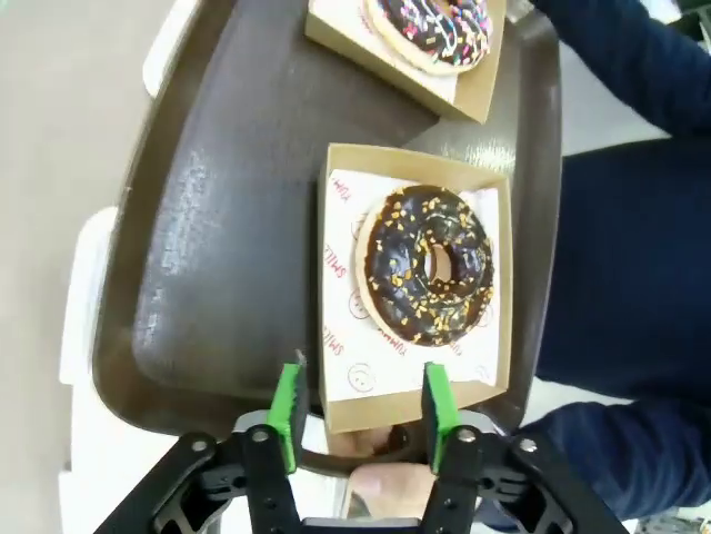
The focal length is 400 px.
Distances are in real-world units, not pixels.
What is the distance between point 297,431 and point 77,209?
364mm

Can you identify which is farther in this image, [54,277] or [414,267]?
[54,277]

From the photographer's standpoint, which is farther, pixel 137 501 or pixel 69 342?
pixel 69 342

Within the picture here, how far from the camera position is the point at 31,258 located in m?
0.315

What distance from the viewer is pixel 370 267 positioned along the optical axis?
0.216 metres

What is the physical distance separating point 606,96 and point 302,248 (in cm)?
324.6

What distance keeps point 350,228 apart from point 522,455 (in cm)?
16.0

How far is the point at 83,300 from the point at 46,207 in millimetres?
110

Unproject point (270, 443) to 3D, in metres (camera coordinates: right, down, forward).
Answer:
(-0.022, 0.043, 0.097)

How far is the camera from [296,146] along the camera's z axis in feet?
0.748

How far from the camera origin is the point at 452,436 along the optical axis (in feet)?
0.333

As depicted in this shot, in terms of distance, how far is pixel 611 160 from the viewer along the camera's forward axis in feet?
1.512

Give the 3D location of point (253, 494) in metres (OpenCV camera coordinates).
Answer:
(-0.023, 0.050, 0.080)

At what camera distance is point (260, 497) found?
3.13 inches

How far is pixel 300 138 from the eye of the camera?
0.753ft

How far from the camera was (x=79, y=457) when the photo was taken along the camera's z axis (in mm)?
315

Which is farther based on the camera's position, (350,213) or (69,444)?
(69,444)
